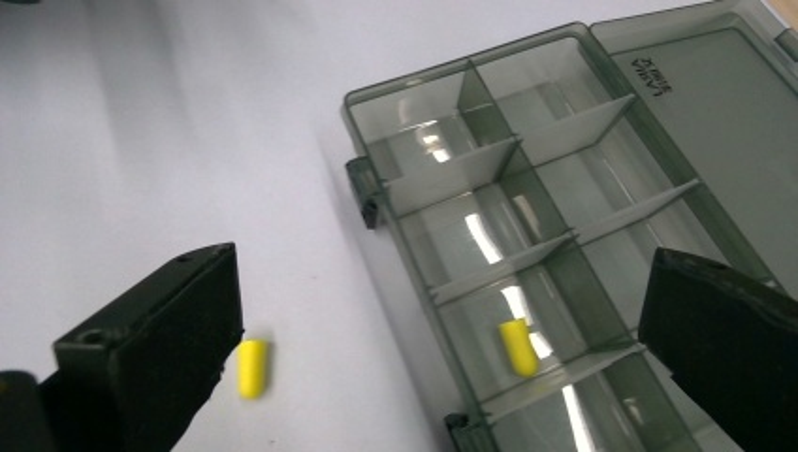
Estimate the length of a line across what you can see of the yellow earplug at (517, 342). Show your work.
True size ≈ 2.5 cm
Edges: (510, 321), (529, 376)
Apparent size = sqrt((529 - 510)^2 + (376 - 321)^2) = 58 px
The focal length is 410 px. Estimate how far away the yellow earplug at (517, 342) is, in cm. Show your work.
Depth = focal length * true size / apparent size = 410 * 2.5 / 58 = 17.7 cm
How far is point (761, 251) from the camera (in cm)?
20.4
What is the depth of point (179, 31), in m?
0.252
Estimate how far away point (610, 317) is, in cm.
15.8
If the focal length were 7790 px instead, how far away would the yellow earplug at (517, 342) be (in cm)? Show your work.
Depth = focal length * true size / apparent size = 7790 * 2.5 / 58 = 335.8 cm
